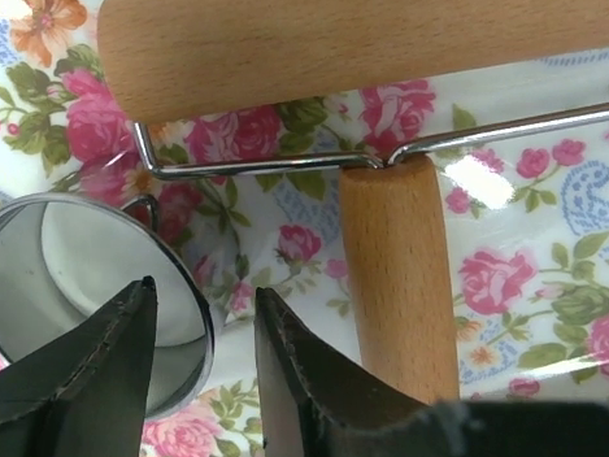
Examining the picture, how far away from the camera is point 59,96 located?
151mm

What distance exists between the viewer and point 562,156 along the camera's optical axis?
137 millimetres

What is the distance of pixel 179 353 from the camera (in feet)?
0.532

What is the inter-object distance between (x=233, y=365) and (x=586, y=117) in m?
0.121

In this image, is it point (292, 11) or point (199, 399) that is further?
point (199, 399)

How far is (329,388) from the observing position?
0.082 metres

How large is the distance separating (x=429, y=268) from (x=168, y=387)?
0.081 metres

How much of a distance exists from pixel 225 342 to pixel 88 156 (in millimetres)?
71

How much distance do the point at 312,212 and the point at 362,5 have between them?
57mm

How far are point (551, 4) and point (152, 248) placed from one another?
4.23 inches

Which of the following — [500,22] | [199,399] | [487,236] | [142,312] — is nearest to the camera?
[500,22]

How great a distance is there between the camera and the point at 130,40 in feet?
0.369

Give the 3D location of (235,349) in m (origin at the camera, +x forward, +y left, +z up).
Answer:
(0.179, 0.022, -0.039)

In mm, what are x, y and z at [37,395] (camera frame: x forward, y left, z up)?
(73, 37, -23)

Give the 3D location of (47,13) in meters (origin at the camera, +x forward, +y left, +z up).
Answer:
(0.142, 0.068, 0.057)

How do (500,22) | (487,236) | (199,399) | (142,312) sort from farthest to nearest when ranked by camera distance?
(199,399) → (487,236) → (142,312) → (500,22)

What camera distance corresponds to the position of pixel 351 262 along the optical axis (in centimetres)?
13.8

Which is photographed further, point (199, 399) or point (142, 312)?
point (199, 399)

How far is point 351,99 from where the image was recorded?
0.440 ft

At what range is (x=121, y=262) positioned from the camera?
6.19 inches

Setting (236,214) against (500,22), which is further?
(236,214)

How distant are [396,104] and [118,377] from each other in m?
0.086

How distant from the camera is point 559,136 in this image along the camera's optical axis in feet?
0.443
